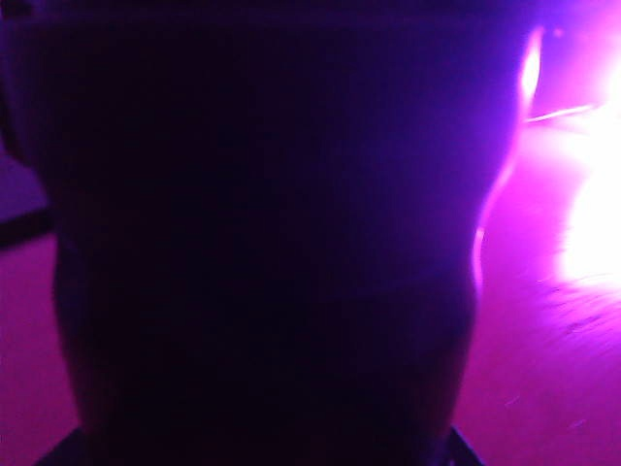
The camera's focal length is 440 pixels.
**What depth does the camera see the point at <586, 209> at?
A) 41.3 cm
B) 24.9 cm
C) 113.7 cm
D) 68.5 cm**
D

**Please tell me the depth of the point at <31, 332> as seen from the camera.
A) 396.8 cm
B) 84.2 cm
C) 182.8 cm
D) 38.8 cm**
D

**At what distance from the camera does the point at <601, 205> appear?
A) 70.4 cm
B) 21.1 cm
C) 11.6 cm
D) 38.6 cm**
A

